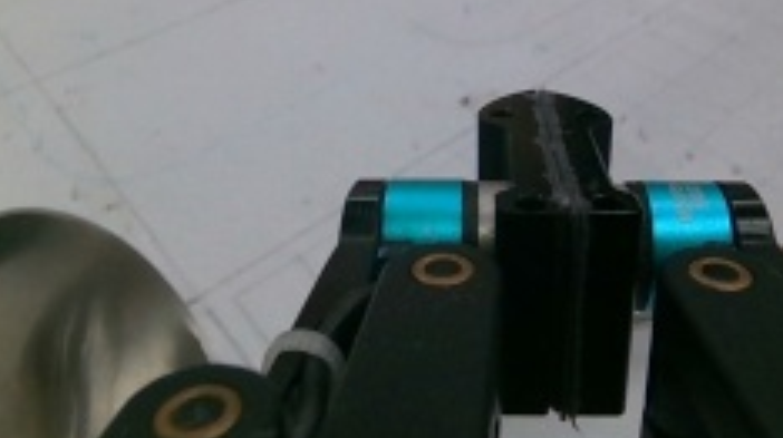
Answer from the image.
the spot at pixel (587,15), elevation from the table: 0.0 cm
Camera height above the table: 15.9 cm
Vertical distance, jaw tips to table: 7.8 cm
